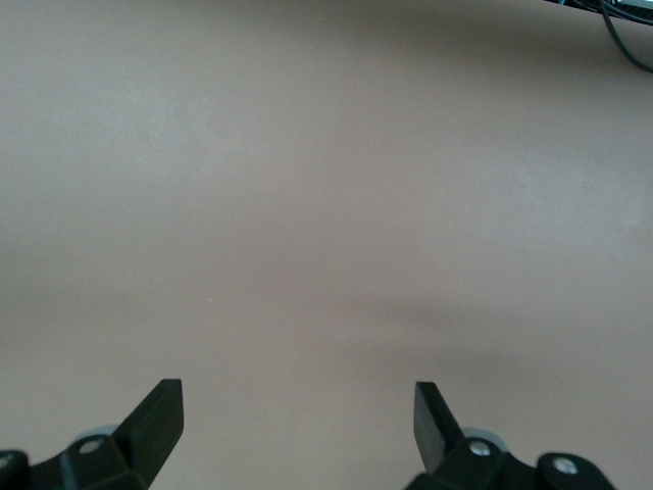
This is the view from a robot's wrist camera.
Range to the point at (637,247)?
601 millimetres.
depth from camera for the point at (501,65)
559 millimetres.
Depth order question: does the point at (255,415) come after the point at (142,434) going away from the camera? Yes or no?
Yes.
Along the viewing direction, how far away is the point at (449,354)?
609 millimetres.
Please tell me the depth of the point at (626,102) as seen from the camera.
573 millimetres.
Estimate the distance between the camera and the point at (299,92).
551 millimetres.
